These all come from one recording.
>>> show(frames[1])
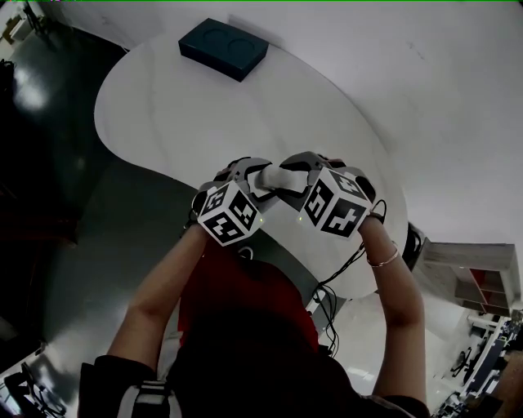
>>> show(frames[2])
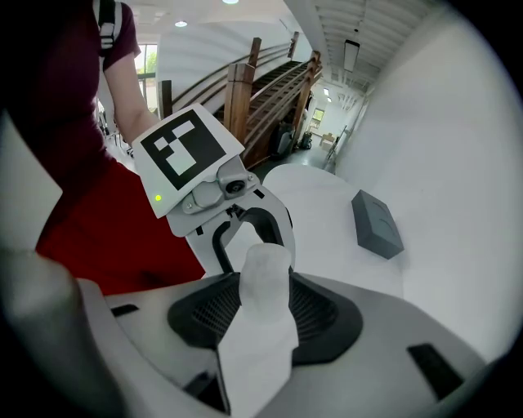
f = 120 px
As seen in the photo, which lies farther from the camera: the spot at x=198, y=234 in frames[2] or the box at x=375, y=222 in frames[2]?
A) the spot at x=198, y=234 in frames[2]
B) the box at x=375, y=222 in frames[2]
B
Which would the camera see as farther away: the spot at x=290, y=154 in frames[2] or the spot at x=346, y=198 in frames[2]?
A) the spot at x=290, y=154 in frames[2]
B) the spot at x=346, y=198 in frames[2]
A
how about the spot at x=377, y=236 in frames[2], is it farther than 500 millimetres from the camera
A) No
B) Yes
A
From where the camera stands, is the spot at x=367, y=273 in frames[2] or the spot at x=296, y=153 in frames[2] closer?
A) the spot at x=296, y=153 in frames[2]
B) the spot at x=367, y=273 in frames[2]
B
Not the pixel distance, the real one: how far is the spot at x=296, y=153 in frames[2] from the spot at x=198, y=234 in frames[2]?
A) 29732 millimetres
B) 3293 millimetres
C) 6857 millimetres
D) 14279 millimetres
B
